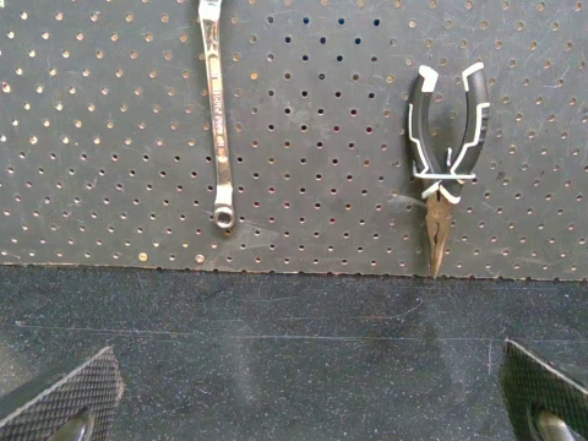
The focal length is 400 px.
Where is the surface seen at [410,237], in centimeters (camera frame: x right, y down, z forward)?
(10.4, 1.5, 34.9)

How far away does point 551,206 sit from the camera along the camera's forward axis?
333 mm

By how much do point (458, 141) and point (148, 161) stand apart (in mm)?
253

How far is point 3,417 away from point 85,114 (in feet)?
0.989

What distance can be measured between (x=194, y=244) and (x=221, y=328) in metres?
0.088

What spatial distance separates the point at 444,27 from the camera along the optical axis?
0.932 feet

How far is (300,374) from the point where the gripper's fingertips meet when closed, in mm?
189

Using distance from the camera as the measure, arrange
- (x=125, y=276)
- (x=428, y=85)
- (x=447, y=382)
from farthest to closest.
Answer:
(x=125, y=276), (x=428, y=85), (x=447, y=382)

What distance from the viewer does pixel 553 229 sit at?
34.1cm

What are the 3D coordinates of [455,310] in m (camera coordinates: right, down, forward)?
(0.133, 0.074, 0.324)

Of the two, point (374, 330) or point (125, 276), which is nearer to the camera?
point (374, 330)

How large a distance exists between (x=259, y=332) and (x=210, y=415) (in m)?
0.074

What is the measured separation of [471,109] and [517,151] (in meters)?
0.076

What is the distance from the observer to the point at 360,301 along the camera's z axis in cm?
33.4

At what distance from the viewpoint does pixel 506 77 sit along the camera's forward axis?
295mm

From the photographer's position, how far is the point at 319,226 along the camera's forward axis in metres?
0.348

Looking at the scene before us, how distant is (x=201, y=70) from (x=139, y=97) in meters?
0.055

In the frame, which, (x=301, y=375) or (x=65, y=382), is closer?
(x=65, y=382)

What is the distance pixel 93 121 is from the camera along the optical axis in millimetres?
321

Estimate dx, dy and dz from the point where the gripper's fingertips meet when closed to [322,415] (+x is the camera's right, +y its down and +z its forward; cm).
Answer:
(1.6, 8.6, 15.0)

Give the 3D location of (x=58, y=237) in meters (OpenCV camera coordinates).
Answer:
(-0.214, 0.015, 0.361)

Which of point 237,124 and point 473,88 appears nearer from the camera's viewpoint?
point 473,88

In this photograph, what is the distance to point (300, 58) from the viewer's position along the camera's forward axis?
0.298 meters

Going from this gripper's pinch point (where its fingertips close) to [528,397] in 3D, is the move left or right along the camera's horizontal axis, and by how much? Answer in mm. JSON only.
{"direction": "right", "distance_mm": 46}

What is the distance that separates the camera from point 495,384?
0.867ft

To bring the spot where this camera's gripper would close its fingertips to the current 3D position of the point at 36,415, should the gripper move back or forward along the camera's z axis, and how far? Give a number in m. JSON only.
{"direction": "back", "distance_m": 0.023}

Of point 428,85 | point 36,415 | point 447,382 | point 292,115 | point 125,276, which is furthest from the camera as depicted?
point 125,276
